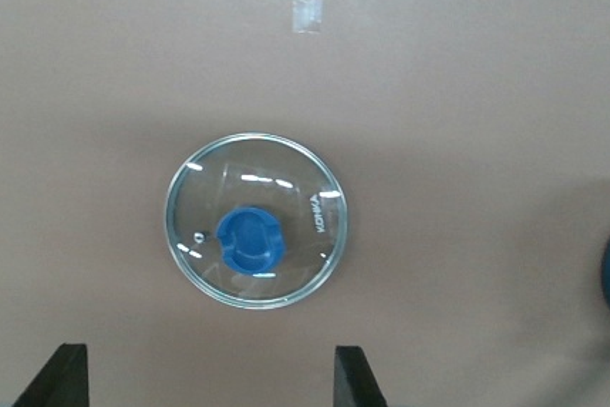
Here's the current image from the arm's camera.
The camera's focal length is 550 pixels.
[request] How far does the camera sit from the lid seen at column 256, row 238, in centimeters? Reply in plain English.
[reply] The lid seen at column 256, row 238 sits 46.6 cm from the camera.
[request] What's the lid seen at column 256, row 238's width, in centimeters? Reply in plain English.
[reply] The lid seen at column 256, row 238 is approximately 17.0 cm in width.
